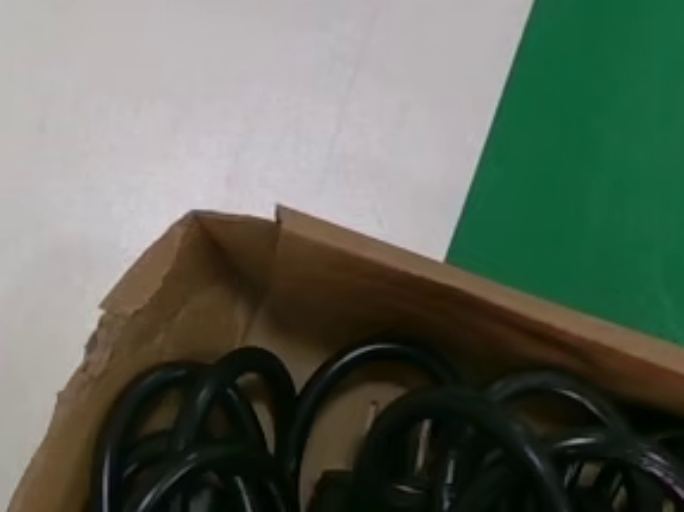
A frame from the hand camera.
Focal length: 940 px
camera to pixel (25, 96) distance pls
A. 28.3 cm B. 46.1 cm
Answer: A
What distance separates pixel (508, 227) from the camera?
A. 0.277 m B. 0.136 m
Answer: A
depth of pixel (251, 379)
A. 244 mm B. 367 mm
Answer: A
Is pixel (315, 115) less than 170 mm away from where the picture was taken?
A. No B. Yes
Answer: A
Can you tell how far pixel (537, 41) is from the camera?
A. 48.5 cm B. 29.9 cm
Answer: B
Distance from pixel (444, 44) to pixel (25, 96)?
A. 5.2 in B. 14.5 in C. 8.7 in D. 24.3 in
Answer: A
